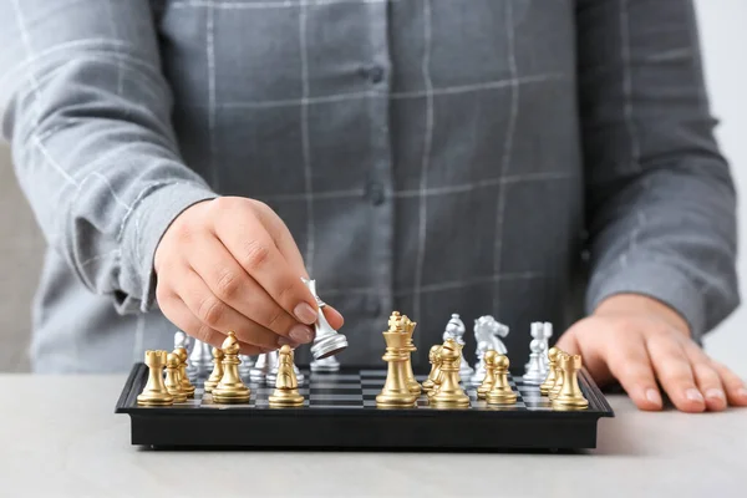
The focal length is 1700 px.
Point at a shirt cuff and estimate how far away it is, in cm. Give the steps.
Location: (150, 238)
Opposite edges: (118, 311), (176, 182)
Apparent span = √((176 - 118)² + (311 - 182)²) = 141 px
True span ≈ 8.7 cm
Distance from the camera = focal length · true span / apparent span = 1700 · 8.7 / 141 = 104.9 cm
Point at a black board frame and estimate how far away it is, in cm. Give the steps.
Location: (362, 427)
Opposite edges: (116, 412), (613, 416)
Apparent span = √((613 - 116)² + (416 - 412)²) = 497 px
True span ≈ 26.7 cm
Distance from the camera = focal length · true span / apparent span = 1700 · 26.7 / 497 = 91.3 cm
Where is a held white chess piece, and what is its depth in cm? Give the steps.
Location: (324, 330)
Opposite edges: (310, 280), (331, 355)
Apparent span = √((331 - 310)² + (355 - 280)²) = 78 px
True span ≈ 4.3 cm
Distance from the camera = focal length · true span / apparent span = 1700 · 4.3 / 78 = 93.7 cm
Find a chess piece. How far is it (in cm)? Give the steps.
Location: (396, 367)
Opposite edges: (396, 311), (396, 406)
Apparent span = 406 - 311 = 95 px
True span ≈ 5.3 cm
Distance from the camera = focal length · true span / apparent span = 1700 · 5.3 / 95 = 94.8 cm
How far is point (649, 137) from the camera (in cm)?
140.3
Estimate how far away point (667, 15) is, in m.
1.41
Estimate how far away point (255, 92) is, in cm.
127.8
